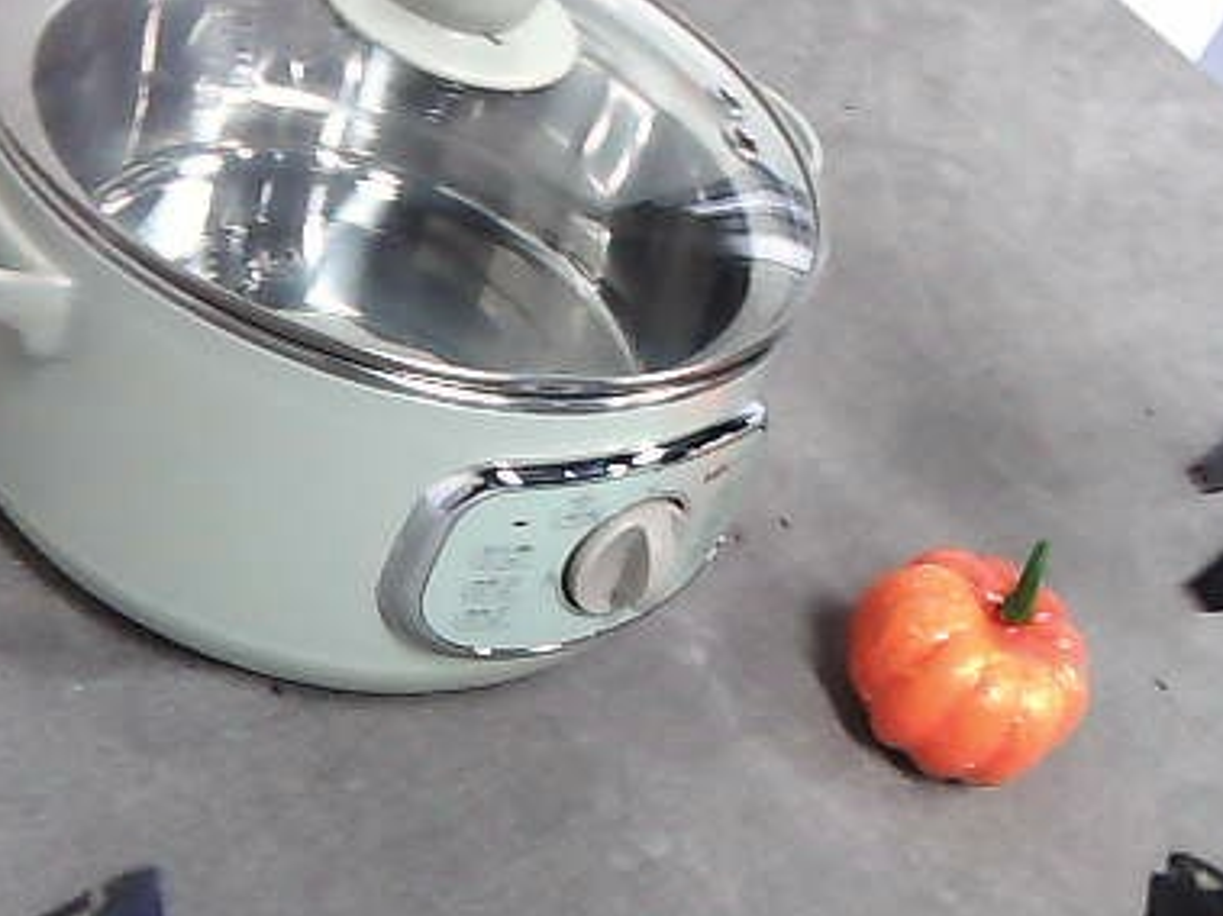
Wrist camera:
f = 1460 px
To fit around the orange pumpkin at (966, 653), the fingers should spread 7.9 centimetres.
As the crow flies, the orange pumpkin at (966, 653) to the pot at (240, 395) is 25.1 centimetres.
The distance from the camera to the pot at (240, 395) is 34.5 centimetres.
